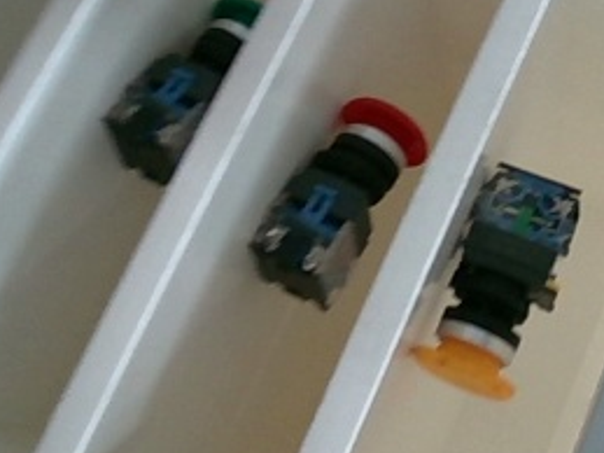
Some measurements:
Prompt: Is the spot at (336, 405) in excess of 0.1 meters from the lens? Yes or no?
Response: yes

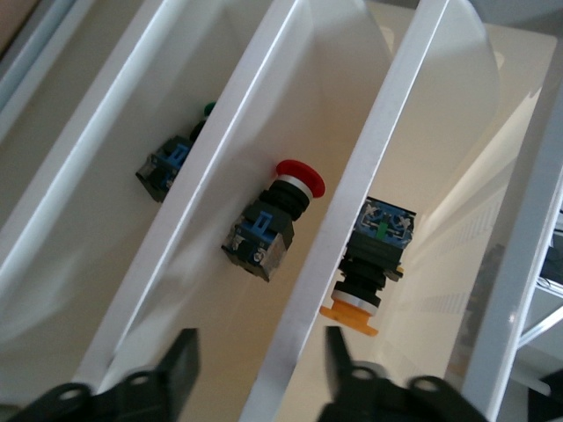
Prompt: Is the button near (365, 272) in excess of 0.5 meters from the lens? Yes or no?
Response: no

